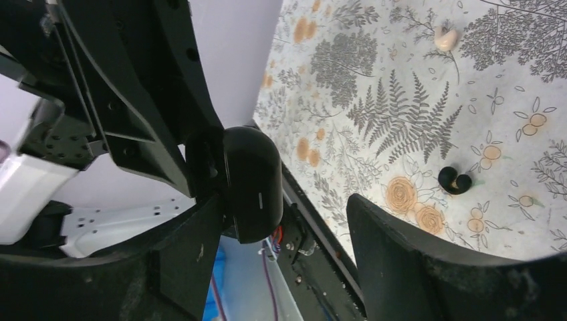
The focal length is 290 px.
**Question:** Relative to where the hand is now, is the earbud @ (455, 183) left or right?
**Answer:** right

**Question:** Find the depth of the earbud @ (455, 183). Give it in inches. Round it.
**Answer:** 10 in

